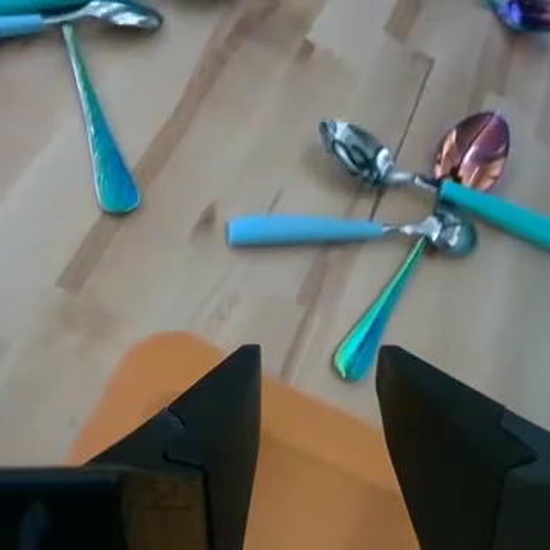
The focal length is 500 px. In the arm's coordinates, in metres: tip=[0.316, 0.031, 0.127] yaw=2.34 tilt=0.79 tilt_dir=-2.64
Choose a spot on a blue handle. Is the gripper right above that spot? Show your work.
Blue handle: pixel (252, 229)
Spot straight below the gripper: (227, 431)
Offset right in the picture: about 0.008 m
Offset up in the picture: about 0.100 m
Picture right, in the arm's axes = (cos(yaw), sin(yaw)) = (cos(2.34), sin(2.34)) = (-0.696, 0.718)
Picture up, in the arm's axes = (-sin(yaw), cos(yaw)) = (-0.718, -0.696)
Move = offset right * picture right + offset up * picture up = 0.008 * (-0.696, 0.718) + 0.100 * (-0.718, -0.696) = (-0.077, -0.064) m
Target = tip + move = (0.316, 0.031) + (-0.077, -0.064) = (0.239, -0.033) m
Distance to move = sqrt((-0.077)^2 + (-0.064)^2) = 0.100 m
Lined up (within 0.02 m)? 0.100 >= 0.02, so no
